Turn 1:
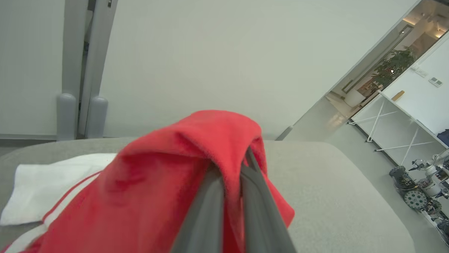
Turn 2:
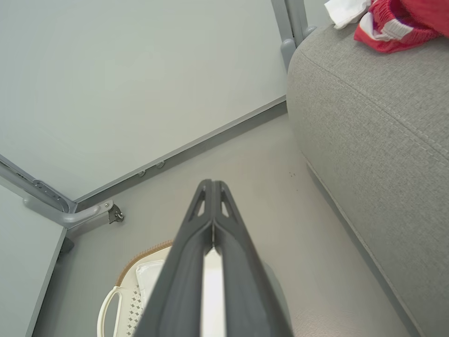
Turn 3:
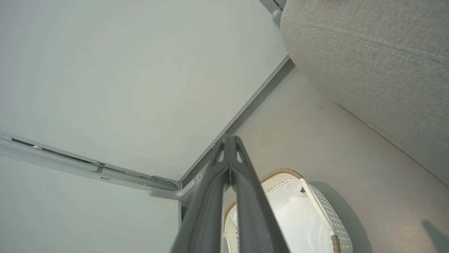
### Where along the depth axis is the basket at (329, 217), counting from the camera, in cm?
30.7 cm

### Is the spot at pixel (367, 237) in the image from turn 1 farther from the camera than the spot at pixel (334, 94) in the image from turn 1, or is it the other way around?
the spot at pixel (334, 94) in the image from turn 1

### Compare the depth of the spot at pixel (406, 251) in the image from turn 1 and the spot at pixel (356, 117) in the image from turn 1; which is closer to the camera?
the spot at pixel (406, 251) in the image from turn 1

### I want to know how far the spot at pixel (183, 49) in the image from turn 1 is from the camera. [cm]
47.7 cm

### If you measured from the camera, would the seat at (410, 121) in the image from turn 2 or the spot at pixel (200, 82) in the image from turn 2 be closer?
the seat at (410, 121) in the image from turn 2

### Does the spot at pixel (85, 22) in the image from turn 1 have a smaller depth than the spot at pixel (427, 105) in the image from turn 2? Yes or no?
no

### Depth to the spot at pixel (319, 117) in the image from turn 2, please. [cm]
33.6 cm

